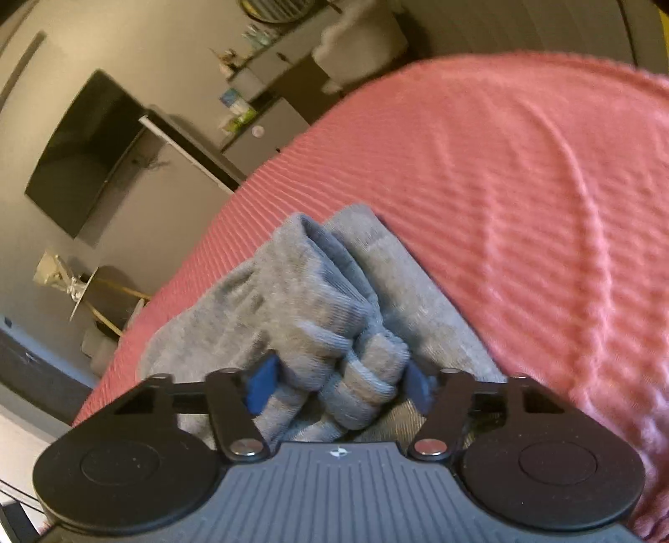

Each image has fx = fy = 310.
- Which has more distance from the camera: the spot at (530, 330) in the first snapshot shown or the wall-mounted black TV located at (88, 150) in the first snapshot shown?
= wall-mounted black TV located at (88, 150) in the first snapshot shown
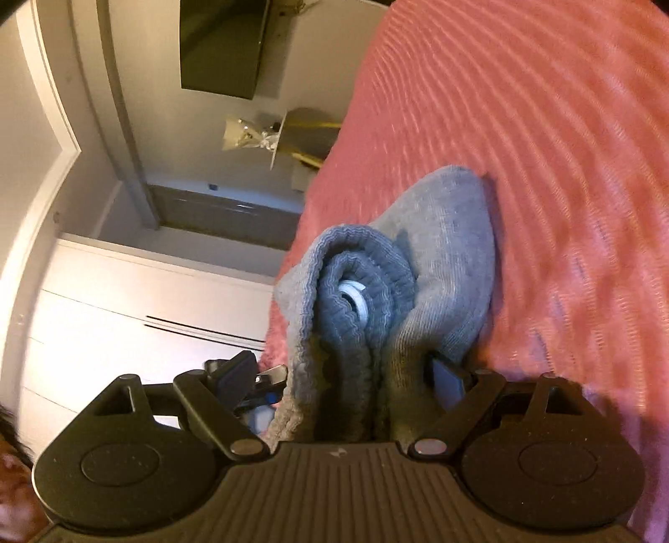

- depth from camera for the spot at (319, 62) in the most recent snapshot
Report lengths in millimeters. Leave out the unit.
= 1596
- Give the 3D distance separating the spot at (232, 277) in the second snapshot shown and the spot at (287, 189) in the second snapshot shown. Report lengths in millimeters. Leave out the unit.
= 1190
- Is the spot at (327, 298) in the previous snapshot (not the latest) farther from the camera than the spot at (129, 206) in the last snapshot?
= no
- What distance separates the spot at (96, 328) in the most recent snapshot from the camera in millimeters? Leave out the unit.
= 1488
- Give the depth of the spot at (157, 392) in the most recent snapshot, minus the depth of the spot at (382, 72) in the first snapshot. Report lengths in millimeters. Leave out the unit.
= -1098
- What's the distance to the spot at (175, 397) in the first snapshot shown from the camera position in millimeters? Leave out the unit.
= 76
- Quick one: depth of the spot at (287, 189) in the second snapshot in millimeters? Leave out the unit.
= 2709
